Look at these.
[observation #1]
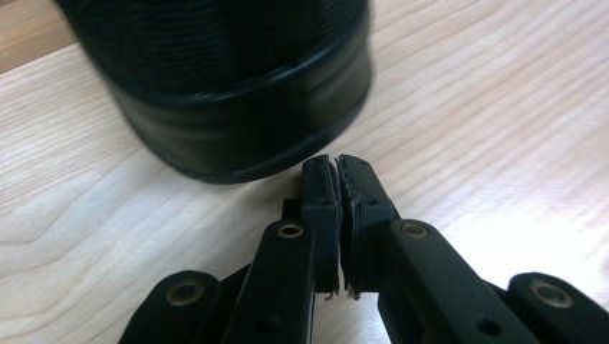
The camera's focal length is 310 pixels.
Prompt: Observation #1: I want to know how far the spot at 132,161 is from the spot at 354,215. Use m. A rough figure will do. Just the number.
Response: 0.09

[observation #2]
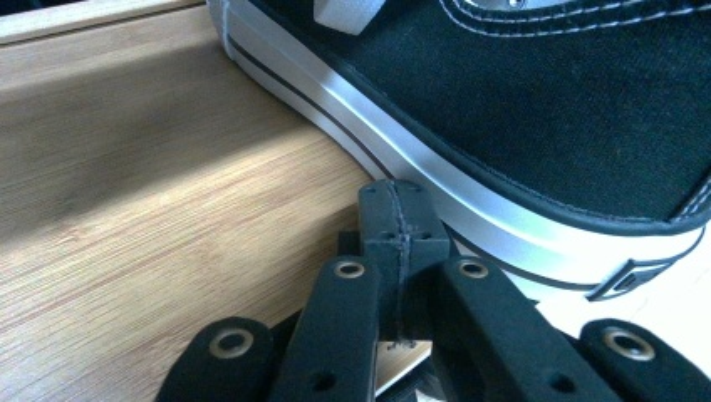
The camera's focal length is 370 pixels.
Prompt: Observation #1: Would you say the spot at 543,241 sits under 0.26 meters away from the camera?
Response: Yes.

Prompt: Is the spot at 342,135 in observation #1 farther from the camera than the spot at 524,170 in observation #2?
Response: Yes.

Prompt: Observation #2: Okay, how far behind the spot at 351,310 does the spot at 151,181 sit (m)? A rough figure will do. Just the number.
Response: 0.06

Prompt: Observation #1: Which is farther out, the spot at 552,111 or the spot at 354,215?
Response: spot at 552,111

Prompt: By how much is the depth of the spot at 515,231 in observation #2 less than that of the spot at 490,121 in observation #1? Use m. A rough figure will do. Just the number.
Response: 0.04

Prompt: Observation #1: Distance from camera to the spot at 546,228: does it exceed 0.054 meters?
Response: Yes.

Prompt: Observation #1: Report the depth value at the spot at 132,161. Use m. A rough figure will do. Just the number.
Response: 0.12

